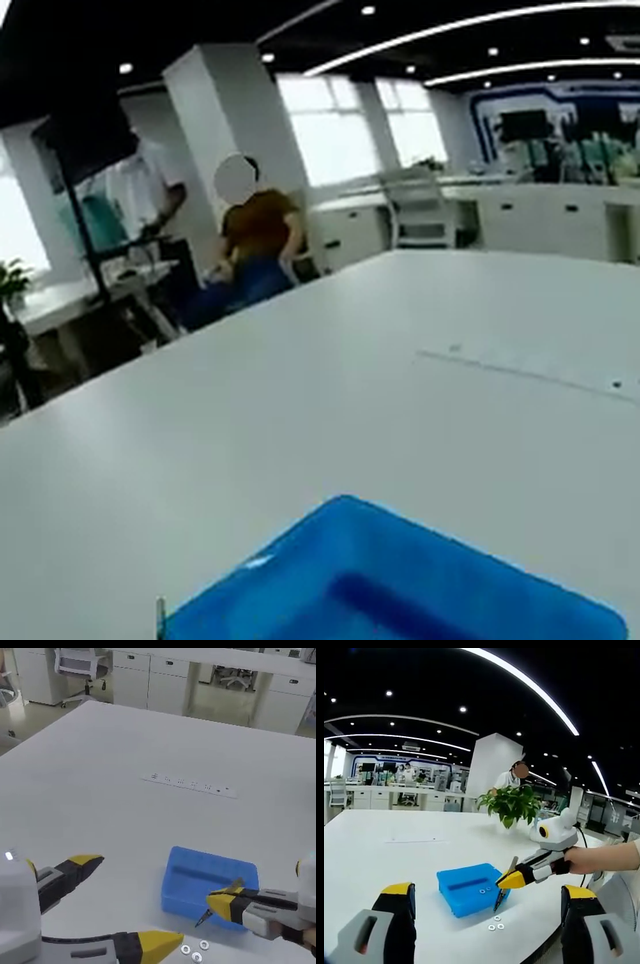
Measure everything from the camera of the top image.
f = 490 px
nearest pick (point (7, 129), point (514, 201)): point (514, 201)
sensor-to-point (337, 132) distance (metres): 5.4
point (47, 307) z-depth (metres): 2.1
depth to point (524, 215) (metres): 2.4
